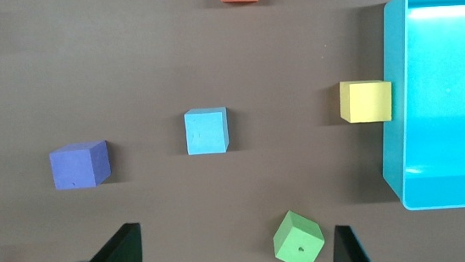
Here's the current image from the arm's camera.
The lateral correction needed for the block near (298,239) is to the right.
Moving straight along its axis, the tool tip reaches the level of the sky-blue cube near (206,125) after 0.334 m.
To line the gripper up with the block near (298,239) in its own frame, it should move 0.072 m to the right and 0.183 m down.
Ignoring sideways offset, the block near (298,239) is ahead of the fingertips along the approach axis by 0.339 m.
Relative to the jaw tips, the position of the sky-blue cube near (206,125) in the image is higher.
